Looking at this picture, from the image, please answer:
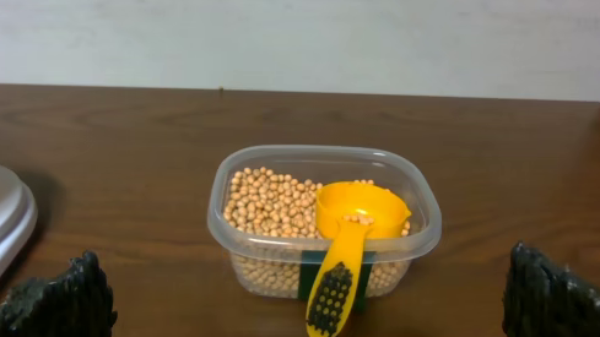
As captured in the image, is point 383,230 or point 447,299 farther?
point 447,299

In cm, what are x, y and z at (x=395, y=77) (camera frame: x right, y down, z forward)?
(15.0, -14.3, 61.9)

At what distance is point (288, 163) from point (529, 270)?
0.25 m

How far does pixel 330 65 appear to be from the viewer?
60.0 centimetres

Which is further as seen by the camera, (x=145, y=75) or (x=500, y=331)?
(x=145, y=75)

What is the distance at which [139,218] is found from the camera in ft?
1.17

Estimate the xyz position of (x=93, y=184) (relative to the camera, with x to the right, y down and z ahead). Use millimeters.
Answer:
(-205, 16, 395)

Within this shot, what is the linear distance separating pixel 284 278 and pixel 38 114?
43.4cm

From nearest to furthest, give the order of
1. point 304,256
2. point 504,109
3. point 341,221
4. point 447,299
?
point 304,256 < point 341,221 < point 447,299 < point 504,109

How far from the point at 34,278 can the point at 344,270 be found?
23.7cm

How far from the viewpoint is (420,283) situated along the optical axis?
0.32 metres

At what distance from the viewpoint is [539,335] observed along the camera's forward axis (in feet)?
0.26

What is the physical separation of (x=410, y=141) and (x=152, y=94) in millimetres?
370

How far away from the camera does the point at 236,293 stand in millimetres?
296

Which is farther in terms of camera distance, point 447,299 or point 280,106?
point 280,106

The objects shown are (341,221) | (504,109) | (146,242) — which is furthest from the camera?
(504,109)

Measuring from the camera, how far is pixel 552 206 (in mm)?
417

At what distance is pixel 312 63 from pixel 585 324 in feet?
1.84

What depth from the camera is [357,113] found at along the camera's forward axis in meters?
0.57

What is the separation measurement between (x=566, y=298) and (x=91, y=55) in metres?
0.63

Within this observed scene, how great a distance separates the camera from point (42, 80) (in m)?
0.57

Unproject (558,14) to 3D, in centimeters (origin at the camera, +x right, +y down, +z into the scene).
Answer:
(39.1, -23.3, 58.8)

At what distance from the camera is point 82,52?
0.56 m
